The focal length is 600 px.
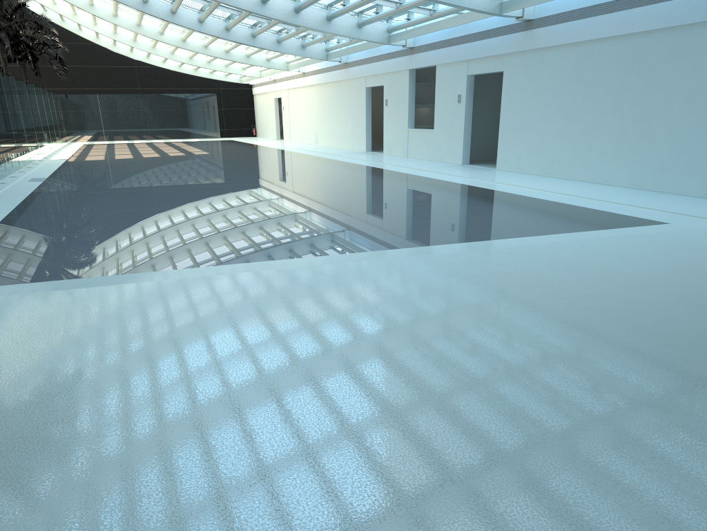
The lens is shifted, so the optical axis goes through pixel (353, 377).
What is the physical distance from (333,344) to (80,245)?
4846 millimetres

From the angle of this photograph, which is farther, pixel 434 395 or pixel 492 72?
pixel 492 72

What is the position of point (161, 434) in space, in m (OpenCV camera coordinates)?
(-0.91, 0.27, 2.84)

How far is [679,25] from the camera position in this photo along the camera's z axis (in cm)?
996

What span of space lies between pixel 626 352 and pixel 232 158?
20347 mm

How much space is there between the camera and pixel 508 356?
3683mm

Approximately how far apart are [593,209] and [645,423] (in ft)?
24.2

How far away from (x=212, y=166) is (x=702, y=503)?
1849 cm

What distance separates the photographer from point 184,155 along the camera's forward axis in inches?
940

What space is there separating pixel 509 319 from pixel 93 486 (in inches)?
119

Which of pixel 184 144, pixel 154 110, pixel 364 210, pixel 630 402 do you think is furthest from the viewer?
pixel 154 110

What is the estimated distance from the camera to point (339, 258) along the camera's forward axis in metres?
6.36

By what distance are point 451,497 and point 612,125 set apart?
11.6 m

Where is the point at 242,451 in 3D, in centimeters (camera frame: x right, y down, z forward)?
(-49, 33, 268)

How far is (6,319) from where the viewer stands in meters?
4.52

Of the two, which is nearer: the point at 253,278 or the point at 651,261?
the point at 253,278

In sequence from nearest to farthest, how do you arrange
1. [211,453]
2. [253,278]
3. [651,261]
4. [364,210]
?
[211,453]
[253,278]
[651,261]
[364,210]

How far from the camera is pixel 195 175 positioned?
15737 millimetres

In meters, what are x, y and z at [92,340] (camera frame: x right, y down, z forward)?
(-1.76, -0.25, 4.06)

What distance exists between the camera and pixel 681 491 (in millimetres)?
2360

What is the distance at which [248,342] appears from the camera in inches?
156

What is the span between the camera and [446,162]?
17734 millimetres

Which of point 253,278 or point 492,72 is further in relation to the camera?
point 492,72
